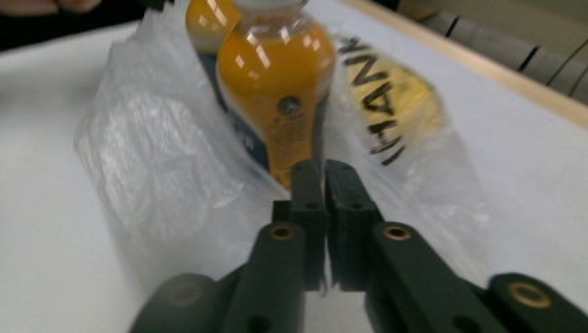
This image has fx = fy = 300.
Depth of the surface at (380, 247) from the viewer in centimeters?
6.5

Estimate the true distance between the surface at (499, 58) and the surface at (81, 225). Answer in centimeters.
196.6

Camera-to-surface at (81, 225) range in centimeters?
24.1

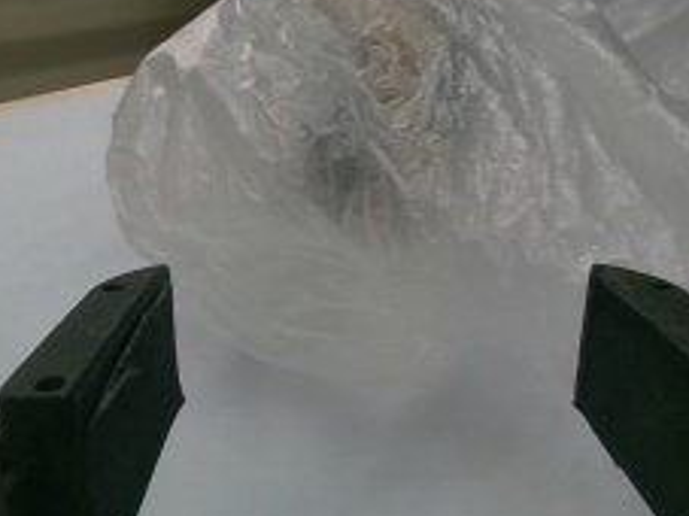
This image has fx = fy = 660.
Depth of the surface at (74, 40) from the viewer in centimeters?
161.3

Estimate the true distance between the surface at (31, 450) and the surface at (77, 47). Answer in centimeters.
177.5

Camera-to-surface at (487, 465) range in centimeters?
22.0

